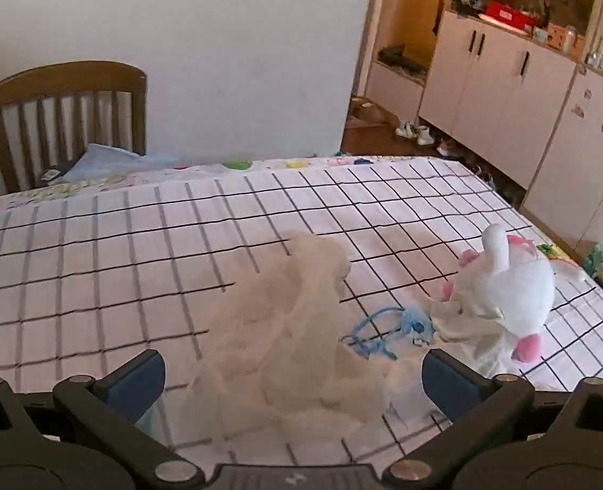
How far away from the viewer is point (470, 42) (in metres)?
2.035

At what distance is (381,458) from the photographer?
9.75 inches

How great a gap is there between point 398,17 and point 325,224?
2963mm

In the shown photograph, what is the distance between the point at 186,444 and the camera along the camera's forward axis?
0.237m

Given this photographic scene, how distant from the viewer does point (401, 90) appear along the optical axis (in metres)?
2.681

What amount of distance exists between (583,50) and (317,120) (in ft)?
4.811

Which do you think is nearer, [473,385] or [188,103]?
[473,385]

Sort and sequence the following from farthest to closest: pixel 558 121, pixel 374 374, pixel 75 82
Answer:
pixel 558 121
pixel 75 82
pixel 374 374

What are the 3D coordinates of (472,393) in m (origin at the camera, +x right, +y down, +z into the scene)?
(0.047, 0.040, 0.097)

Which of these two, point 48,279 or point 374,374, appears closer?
point 374,374

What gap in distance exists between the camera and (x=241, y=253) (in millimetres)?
396

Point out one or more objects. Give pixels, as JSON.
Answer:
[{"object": "crumpled cloth", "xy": [293, 329]}]

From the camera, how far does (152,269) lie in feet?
1.176

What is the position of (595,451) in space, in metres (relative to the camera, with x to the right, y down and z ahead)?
(0.055, 0.037, 0.052)

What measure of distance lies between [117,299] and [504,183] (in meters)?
2.351

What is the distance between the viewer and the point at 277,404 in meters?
0.261

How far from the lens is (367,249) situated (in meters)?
0.430

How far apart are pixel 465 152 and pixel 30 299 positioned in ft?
8.583
